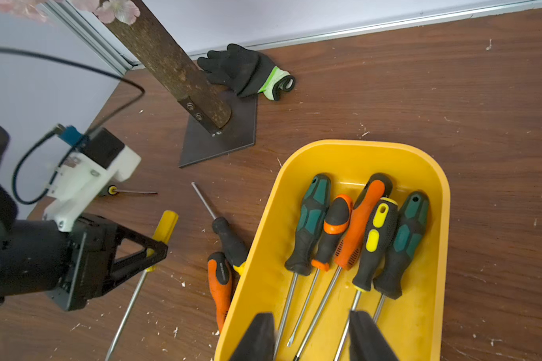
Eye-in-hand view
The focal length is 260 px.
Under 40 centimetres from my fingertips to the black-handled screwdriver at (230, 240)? Yes
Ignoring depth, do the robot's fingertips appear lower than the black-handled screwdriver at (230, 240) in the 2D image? Yes
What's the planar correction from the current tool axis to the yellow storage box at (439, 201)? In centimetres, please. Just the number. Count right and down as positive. [+12.2, +3.4]
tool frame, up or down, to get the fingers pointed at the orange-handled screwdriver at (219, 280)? down
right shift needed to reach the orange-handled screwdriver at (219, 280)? No
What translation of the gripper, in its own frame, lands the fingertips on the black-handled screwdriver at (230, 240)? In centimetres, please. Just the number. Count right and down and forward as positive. [-8.8, +12.5, +19.9]
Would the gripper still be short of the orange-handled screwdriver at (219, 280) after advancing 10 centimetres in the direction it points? Yes
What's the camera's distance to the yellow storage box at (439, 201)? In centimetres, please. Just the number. 23.4
